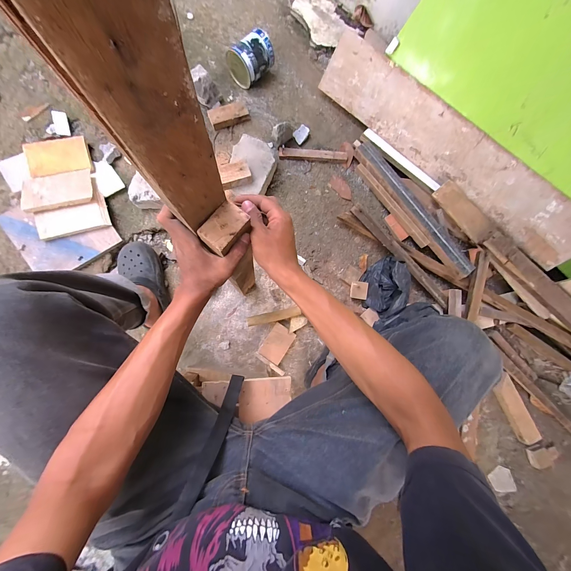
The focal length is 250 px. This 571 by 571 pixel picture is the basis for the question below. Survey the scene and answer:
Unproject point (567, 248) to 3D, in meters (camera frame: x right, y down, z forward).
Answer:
(0.857, -0.112, 0.753)

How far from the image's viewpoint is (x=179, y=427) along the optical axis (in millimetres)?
389

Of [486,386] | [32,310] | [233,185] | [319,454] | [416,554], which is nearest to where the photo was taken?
[416,554]

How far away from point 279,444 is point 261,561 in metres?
0.137

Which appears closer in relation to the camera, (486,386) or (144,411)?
(144,411)

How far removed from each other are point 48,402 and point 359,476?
401 millimetres

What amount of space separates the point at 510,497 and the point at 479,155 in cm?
115.1

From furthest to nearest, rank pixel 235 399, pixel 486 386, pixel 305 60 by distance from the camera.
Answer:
1. pixel 305 60
2. pixel 235 399
3. pixel 486 386

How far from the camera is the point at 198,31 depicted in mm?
891

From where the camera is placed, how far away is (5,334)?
256 millimetres

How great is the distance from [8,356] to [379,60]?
1.089 meters

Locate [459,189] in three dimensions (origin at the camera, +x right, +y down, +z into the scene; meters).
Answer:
(0.576, -0.319, 0.820)

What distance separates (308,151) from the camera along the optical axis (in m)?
0.855

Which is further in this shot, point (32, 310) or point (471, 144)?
point (471, 144)

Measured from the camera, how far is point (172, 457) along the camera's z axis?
367 millimetres

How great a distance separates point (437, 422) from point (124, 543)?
417 mm

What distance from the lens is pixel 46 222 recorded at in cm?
73.8

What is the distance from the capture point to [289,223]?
1.093 ft

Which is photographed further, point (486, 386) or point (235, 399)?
point (235, 399)

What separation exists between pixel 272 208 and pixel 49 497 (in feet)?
1.229

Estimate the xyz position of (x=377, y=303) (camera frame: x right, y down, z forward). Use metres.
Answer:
(0.296, 0.057, 0.798)

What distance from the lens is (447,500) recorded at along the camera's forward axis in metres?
0.217

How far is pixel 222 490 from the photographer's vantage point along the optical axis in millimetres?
330
